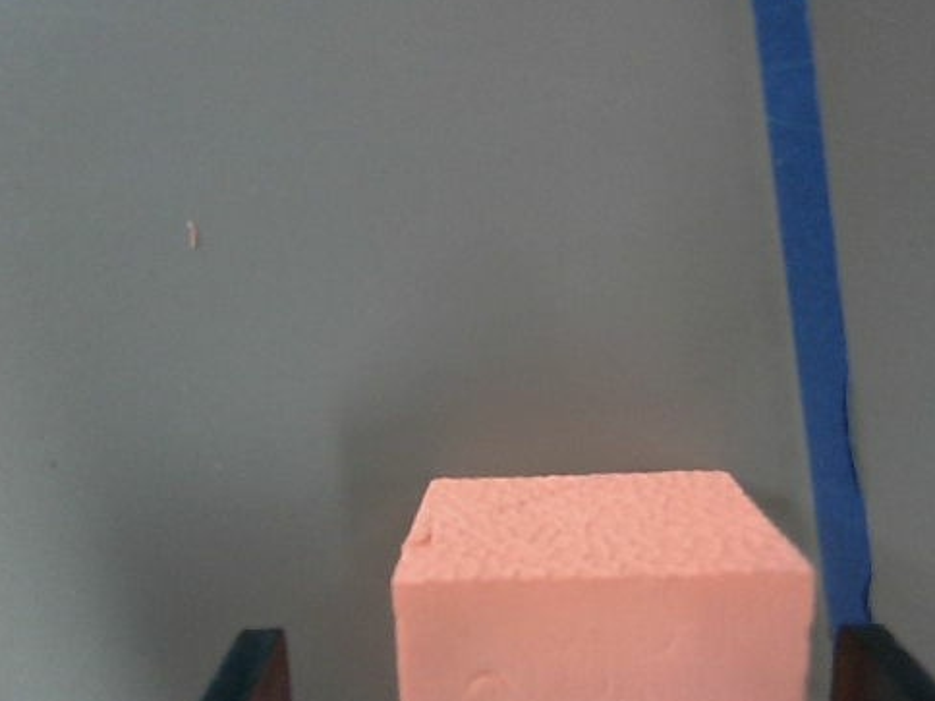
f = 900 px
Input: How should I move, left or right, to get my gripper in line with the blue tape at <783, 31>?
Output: Looks like right.
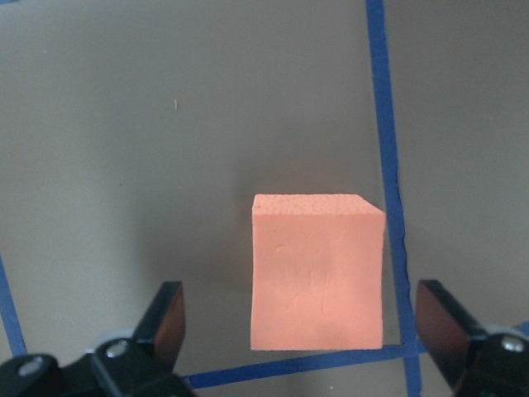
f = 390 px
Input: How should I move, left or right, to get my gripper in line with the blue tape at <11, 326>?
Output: Looks like left.
